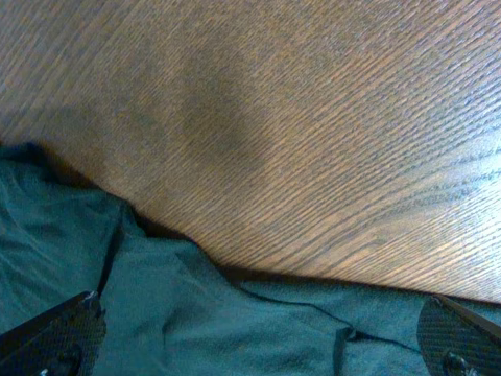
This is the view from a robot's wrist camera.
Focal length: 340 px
The fabric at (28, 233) lies roughly 0.201 metres from the fingertips.
